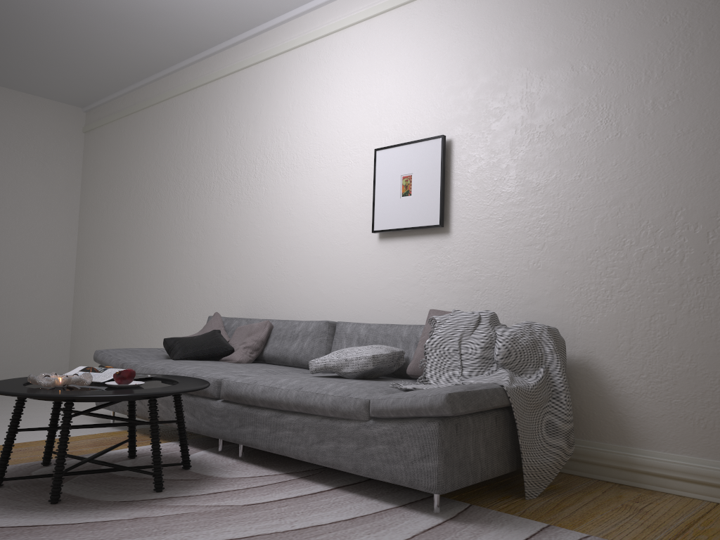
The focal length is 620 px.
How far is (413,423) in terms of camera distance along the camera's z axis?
8.13 feet

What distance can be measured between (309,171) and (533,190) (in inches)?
75.5

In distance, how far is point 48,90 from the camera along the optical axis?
6952 mm

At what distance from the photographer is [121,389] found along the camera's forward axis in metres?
2.72

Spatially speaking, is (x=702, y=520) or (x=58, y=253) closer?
(x=702, y=520)

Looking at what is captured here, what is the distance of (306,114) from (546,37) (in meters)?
2.01

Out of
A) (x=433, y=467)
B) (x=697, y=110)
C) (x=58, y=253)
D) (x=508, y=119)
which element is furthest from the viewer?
(x=58, y=253)

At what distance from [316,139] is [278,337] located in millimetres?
1543

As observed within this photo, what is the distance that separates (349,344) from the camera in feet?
12.6

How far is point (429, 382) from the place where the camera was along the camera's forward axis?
9.99 ft

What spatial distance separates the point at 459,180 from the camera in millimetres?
3831

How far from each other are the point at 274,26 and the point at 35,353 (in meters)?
4.65

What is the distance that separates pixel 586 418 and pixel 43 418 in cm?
371

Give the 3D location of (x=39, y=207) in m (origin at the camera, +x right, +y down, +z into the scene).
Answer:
(-3.96, -0.73, 7.14)

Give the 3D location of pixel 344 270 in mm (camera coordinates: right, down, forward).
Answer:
(-290, -2, 4432)

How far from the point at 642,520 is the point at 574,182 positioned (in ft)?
5.57

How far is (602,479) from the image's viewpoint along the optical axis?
310 cm

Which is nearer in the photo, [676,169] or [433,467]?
[433,467]

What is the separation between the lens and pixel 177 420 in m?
3.03

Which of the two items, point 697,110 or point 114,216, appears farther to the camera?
point 114,216

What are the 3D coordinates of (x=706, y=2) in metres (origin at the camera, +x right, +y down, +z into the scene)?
(1.53, -1.28, 2.96)

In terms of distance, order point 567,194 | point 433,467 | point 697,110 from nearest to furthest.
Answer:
point 433,467, point 697,110, point 567,194

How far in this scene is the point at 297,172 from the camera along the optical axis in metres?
4.85
